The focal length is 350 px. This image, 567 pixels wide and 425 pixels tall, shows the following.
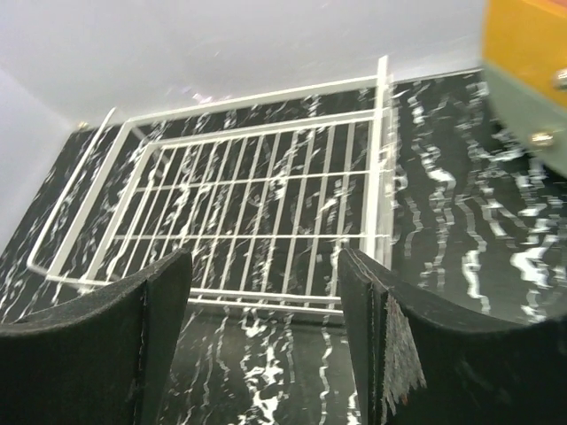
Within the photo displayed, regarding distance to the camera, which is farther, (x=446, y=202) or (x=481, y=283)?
(x=446, y=202)

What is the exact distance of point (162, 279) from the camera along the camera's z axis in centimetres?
11.3

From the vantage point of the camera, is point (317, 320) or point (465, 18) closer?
point (317, 320)

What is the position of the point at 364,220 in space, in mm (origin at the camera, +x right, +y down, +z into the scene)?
(100, 6, 434)

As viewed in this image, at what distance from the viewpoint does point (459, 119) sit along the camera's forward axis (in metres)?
0.457

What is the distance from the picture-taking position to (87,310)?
0.079m

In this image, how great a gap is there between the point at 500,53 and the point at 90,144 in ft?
2.356

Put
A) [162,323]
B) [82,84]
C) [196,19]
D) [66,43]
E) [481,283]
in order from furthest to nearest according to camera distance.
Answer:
1. [82,84]
2. [66,43]
3. [196,19]
4. [481,283]
5. [162,323]

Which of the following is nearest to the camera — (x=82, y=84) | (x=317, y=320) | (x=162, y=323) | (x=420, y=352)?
(x=420, y=352)

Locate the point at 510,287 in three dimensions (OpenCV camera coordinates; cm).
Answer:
(22.5, 7.1, 34.2)

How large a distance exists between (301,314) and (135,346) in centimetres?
32.9

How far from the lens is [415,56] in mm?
509

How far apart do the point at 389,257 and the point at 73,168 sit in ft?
2.204

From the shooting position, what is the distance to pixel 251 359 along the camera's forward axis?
399 millimetres

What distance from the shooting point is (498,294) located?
34.3cm

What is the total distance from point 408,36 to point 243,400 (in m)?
0.516

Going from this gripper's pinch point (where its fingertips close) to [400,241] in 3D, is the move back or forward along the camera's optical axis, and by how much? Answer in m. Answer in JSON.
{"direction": "forward", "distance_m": 0.256}

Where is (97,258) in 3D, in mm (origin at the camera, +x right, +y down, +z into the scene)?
(-266, 62, 495)

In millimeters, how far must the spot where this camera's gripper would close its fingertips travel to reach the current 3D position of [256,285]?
304

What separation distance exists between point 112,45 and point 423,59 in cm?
51.5

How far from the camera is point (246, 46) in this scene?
0.549 meters

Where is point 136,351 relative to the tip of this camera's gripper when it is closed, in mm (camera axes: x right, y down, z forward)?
(-31, 20, -57)

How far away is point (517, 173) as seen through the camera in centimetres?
39.5

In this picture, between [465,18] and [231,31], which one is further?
[231,31]

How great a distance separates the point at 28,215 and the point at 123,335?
0.786 meters

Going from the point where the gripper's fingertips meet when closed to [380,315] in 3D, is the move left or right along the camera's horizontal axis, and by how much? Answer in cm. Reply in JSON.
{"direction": "right", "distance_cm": 3.4}

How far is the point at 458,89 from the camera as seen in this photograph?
481 millimetres
